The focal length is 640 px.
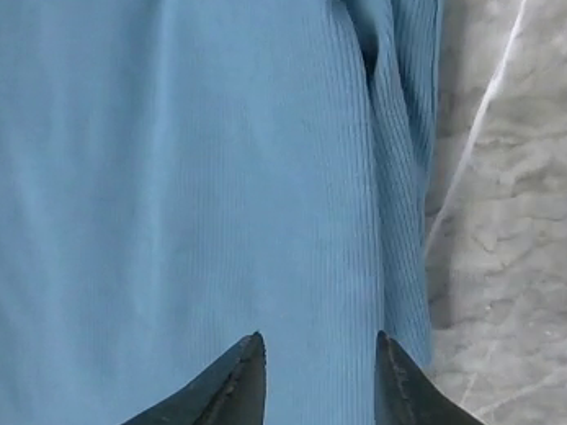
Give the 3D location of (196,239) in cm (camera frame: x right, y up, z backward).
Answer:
(-3.0, -1.0, -23.1)

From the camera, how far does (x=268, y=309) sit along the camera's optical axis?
0.223 m

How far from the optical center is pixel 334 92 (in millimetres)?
187

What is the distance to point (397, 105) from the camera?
18.8cm

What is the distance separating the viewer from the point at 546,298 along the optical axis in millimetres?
201

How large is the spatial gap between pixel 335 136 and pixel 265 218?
4.1 cm

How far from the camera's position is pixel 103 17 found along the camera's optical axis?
229 mm

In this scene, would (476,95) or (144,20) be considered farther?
(144,20)

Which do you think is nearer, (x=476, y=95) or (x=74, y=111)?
(x=476, y=95)

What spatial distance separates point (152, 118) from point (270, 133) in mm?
47

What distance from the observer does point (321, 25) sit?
0.601ft

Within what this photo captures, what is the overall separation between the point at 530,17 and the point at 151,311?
164 mm

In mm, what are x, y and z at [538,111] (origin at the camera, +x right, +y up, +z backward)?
(77, 30, -191)

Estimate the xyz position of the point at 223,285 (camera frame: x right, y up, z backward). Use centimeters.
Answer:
(-2.1, -2.6, -23.1)

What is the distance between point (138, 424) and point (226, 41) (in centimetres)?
14.1

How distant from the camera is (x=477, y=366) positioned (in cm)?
21.4

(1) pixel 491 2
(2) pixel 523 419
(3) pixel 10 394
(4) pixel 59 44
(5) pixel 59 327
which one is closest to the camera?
(1) pixel 491 2

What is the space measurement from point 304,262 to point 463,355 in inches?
2.54

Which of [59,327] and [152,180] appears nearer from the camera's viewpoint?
[152,180]

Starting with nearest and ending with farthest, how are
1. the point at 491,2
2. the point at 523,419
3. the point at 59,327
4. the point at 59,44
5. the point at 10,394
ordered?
the point at 491,2
the point at 523,419
the point at 59,44
the point at 59,327
the point at 10,394

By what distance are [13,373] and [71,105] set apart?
0.409 ft

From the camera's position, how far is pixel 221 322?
9.17 inches

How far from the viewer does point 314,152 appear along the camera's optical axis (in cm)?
19.7
